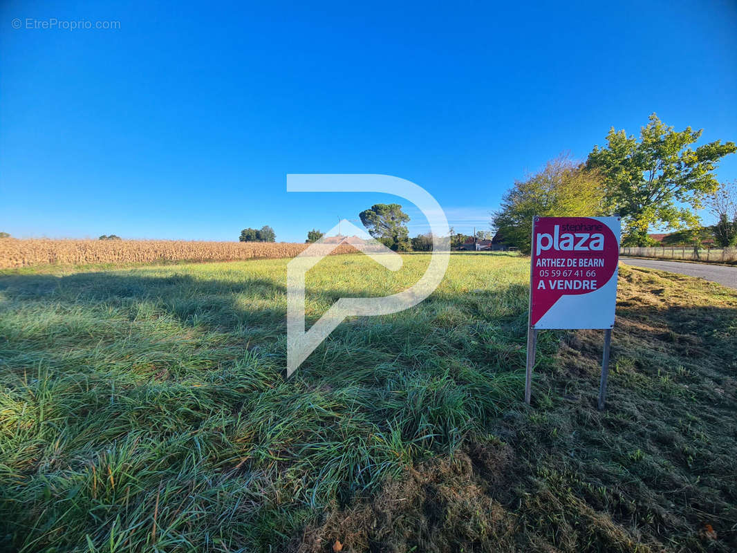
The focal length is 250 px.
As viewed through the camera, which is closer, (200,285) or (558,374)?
(558,374)

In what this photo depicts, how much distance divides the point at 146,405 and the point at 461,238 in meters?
65.9

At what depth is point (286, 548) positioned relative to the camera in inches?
51.6

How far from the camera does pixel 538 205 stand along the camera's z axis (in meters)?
22.0

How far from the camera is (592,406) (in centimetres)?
242

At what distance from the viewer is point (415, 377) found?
276cm

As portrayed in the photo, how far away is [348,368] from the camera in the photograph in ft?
10.0

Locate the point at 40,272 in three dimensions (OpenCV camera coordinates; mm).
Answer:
(-14831, -203, 11500)

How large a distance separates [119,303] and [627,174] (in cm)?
3631

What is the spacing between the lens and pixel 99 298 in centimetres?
557

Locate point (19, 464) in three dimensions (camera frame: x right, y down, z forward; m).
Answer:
(-2.38, 1.28, 1.74)

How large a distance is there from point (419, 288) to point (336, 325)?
11.6ft

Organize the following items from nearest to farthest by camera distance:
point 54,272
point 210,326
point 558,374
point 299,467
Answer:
point 299,467 → point 558,374 → point 210,326 → point 54,272

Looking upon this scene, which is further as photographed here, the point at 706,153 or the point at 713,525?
the point at 706,153

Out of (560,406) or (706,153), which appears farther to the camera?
(706,153)

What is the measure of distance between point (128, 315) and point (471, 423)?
5576 millimetres

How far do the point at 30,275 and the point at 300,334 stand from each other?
43.5 ft

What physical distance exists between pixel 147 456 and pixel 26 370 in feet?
7.67

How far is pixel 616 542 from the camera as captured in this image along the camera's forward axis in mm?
1323

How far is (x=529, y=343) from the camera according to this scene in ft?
8.18

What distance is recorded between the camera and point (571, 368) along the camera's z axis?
312 cm

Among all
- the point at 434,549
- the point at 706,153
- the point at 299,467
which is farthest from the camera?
the point at 706,153

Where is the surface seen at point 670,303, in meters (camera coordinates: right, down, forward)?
(6.69, 0.59, 5.64)
